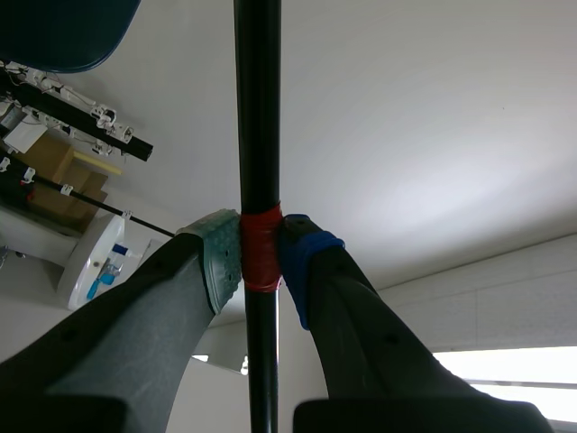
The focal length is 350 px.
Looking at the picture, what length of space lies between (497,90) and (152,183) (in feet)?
6.02

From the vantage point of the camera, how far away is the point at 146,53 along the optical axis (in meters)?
1.32

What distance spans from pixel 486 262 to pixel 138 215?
7.127 ft

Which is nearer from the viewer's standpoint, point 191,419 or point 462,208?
point 462,208

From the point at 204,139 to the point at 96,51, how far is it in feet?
4.12

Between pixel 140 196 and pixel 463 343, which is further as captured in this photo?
pixel 140 196

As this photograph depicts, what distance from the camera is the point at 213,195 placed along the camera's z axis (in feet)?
6.78

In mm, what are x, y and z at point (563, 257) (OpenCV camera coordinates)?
(1185, 190, 1533)

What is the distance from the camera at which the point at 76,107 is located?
1.50m

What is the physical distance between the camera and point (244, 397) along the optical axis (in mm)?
2406

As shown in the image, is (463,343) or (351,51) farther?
(463,343)

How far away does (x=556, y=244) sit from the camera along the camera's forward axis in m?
1.58

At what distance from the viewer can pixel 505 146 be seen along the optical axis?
125.7 centimetres

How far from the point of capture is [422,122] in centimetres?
126.4

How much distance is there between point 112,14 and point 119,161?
1.79 m

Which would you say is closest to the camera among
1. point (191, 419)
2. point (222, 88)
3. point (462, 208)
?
point (222, 88)

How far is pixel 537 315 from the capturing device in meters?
1.51

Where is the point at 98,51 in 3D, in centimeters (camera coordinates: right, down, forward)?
(-24.3, -20.3, 43.4)

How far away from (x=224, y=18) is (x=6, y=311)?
6.486 ft

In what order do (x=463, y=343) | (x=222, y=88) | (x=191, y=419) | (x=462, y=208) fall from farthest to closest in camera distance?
(x=191, y=419) → (x=463, y=343) → (x=462, y=208) → (x=222, y=88)

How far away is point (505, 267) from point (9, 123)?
2.46 metres

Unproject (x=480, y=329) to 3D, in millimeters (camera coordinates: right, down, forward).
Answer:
(919, 569, 1726)

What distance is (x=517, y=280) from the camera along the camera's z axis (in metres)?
1.67
